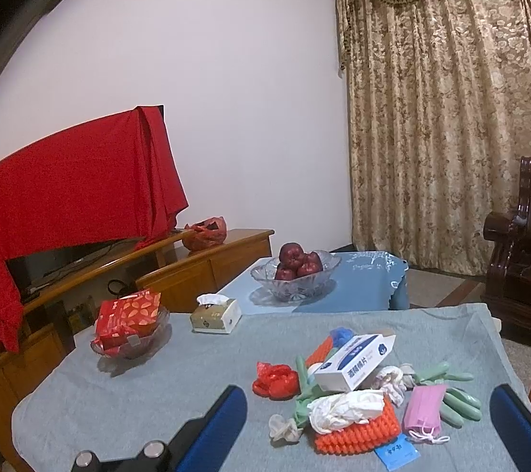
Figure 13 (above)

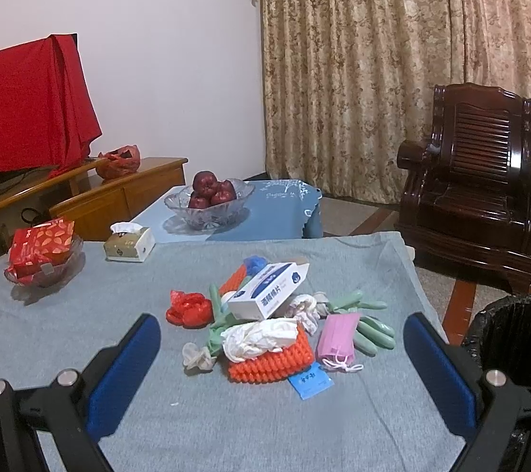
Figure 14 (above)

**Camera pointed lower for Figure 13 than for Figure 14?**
No.

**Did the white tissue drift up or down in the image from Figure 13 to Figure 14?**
Up.

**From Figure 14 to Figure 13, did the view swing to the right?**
No.

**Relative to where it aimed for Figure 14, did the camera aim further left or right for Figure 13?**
Left.

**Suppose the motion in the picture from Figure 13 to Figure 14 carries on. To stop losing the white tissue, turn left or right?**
Left.

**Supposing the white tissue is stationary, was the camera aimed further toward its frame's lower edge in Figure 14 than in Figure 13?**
Yes.

